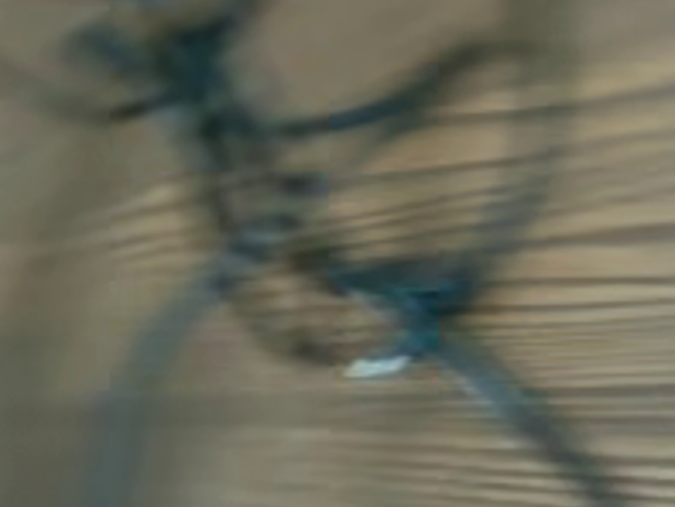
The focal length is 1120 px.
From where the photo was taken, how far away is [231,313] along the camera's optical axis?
34.8 cm

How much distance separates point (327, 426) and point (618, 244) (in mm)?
104

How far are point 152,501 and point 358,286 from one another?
4.73 inches

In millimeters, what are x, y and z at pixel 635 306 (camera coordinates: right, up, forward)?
(64, -12, 241)

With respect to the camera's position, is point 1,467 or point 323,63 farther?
point 1,467

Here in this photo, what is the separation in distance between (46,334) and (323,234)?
0.168 m

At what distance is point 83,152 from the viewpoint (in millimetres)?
429

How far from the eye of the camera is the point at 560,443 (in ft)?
0.825

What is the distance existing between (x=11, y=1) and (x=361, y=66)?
238mm

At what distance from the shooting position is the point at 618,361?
0.242 metres

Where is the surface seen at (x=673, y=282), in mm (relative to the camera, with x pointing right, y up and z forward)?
(70, -6, 235)

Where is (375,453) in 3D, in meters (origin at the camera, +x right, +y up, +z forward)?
(0.010, -0.054, 0.295)

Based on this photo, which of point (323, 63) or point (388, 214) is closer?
point (388, 214)

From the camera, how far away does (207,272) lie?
360mm

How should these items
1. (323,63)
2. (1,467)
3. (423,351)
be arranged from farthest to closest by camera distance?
(1,467) → (323,63) → (423,351)

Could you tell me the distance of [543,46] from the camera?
0.880ft

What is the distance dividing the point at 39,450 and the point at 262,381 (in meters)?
0.145

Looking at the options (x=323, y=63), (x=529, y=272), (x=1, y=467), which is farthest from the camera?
(x=1, y=467)

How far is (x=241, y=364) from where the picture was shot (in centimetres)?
34.3

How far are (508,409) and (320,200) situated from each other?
9.1 cm

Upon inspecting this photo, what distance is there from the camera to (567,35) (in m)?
0.263

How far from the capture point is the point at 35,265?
1.476ft
